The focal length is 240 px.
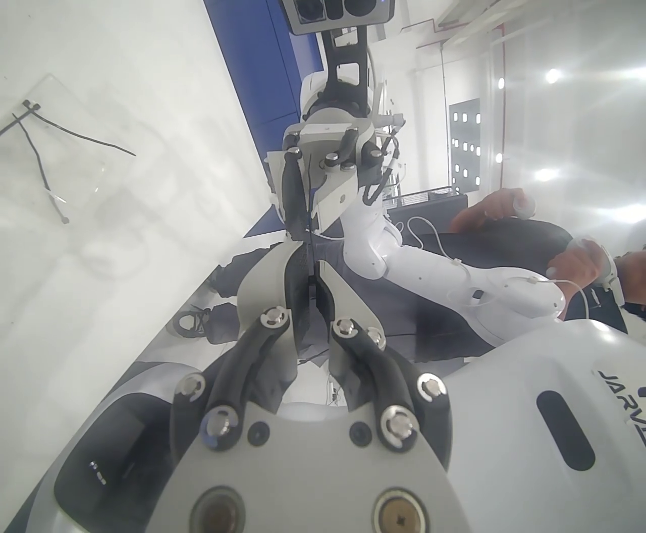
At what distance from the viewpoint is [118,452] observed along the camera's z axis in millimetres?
537

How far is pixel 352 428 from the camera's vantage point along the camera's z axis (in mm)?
60

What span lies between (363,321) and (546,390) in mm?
253

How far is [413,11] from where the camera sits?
14.240 ft

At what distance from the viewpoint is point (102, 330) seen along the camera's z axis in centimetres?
22.8

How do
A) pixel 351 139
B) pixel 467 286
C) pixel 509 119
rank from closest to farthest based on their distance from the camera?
pixel 351 139, pixel 467 286, pixel 509 119

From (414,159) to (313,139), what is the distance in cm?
609.5

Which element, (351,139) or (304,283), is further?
(351,139)

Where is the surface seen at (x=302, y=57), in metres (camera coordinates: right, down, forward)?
(-0.032, -0.573, 0.636)

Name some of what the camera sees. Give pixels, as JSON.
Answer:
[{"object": "clear plastic sheet", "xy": [75, 115]}]

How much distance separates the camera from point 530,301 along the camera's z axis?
13.98 inches

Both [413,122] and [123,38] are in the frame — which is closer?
[123,38]

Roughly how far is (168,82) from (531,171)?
5909 mm

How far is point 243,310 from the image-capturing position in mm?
102

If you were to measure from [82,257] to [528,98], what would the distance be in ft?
20.347

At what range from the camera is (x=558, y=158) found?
3626mm

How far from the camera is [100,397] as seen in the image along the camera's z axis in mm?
217

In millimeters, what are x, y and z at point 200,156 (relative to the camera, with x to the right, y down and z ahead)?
(-191, -186, 401)
